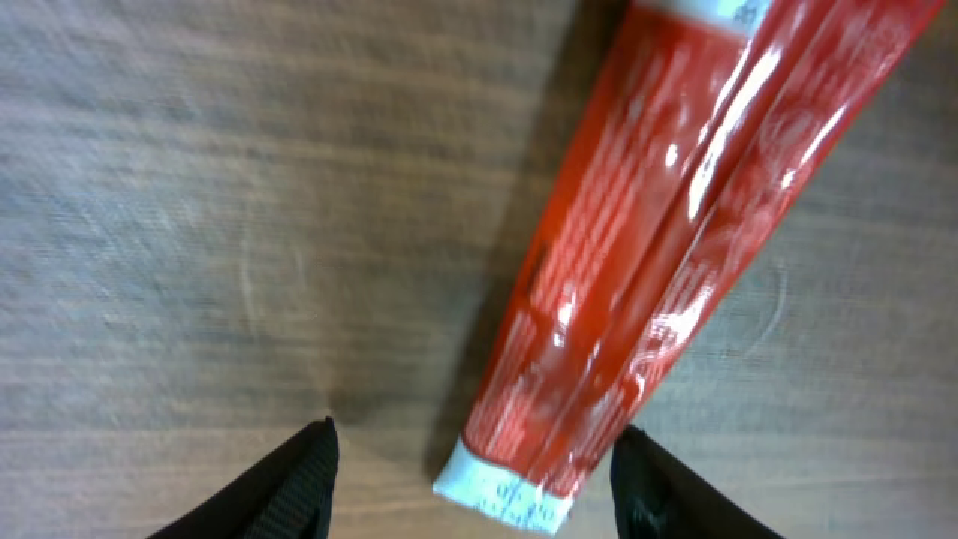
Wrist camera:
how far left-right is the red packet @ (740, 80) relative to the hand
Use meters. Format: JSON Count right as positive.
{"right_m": 0.031}
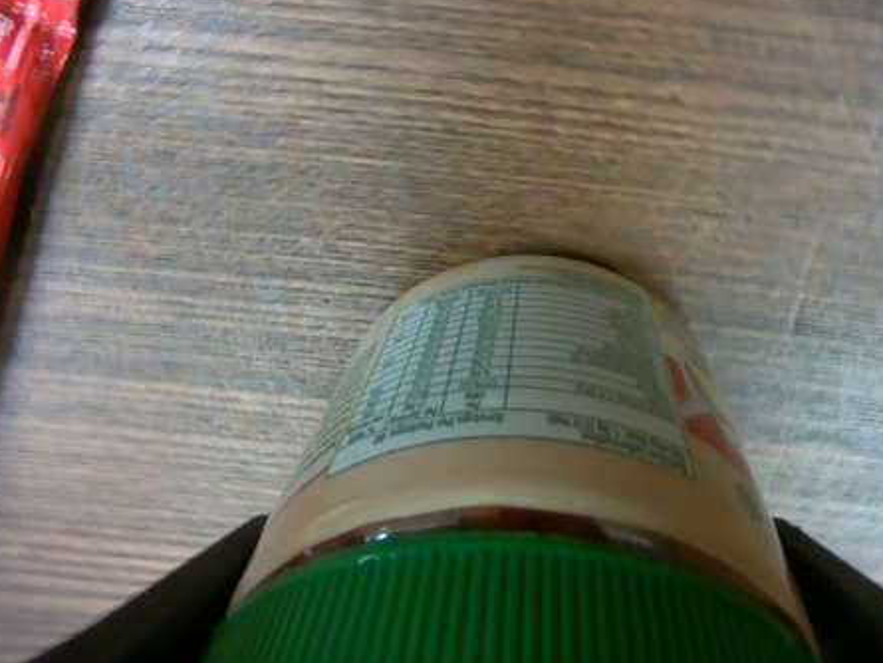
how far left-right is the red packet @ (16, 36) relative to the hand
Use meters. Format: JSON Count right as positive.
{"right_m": -0.072}
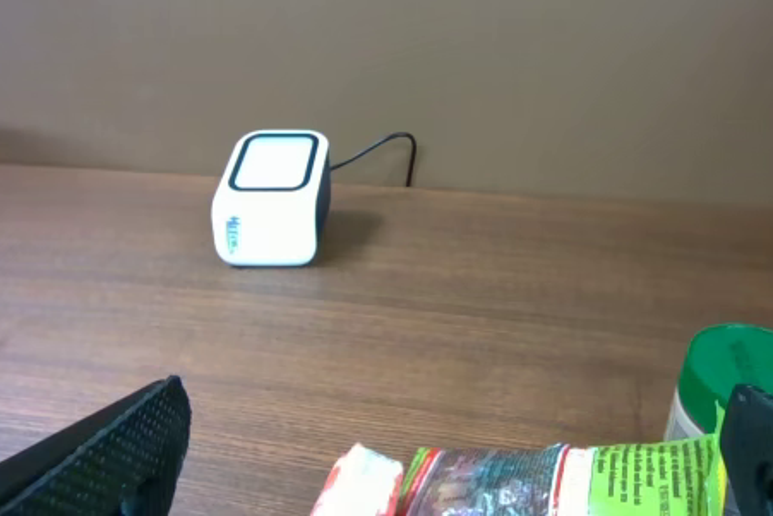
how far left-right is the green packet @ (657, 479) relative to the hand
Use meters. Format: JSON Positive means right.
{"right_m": 0.079}
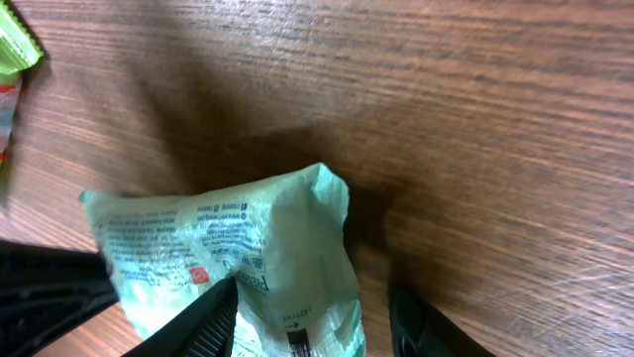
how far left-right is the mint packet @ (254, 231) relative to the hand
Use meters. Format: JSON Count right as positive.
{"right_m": -0.014}
